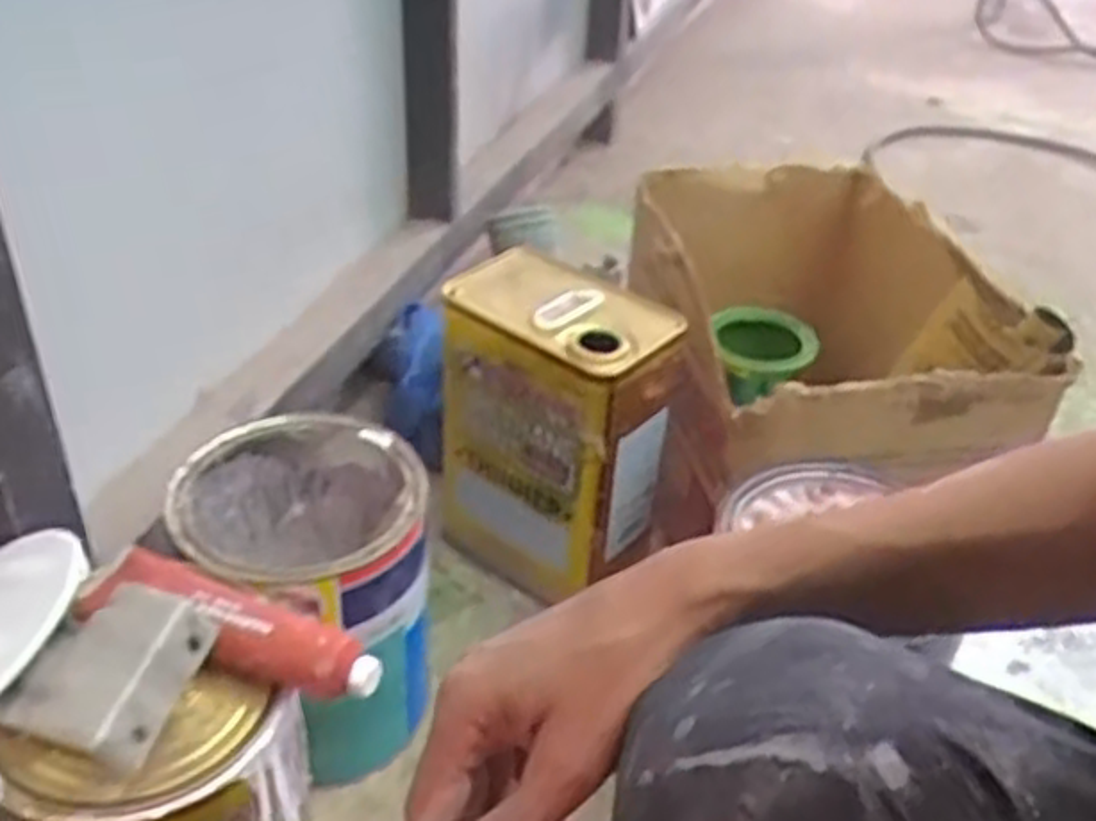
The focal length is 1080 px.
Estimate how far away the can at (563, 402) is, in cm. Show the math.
Edges: (546, 256), (546, 602)
True size ≈ 27.7 cm
Size in the image = 602 - 256 = 346 px
Distance = focal length * true size / size in the image = 1080 * 27.7 / 346 = 86.5 cm
